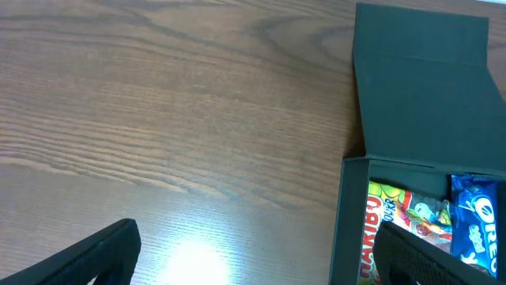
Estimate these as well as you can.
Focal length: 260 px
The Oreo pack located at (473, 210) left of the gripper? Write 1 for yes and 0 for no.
0
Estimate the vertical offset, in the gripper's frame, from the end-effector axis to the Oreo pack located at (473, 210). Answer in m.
The up/down offset of the Oreo pack located at (473, 210) from the tool axis, in the end effector's frame, is 0.145 m down.
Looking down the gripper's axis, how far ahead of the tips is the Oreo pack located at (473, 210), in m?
0.180 m forward.
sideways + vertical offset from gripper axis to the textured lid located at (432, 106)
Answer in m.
It's 0.233 m to the right and 0.032 m down in the gripper's frame.
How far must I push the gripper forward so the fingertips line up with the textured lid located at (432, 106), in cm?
That'd be 25.0 cm.
